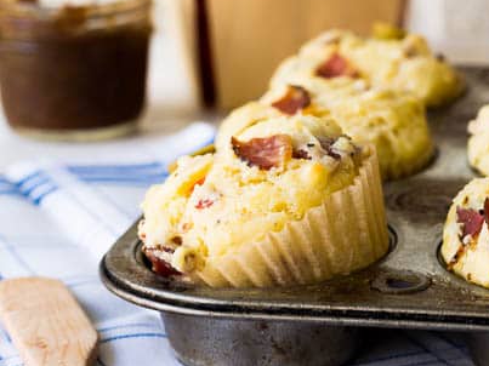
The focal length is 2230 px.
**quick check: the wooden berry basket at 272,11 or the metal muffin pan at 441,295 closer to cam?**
the metal muffin pan

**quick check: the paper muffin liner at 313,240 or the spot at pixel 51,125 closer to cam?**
the paper muffin liner at 313,240

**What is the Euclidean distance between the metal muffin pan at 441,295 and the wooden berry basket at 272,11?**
28.2 cm

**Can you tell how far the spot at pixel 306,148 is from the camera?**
69.9 cm

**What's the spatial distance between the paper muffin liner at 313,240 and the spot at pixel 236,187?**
3.1 cm

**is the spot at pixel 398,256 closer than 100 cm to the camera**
yes

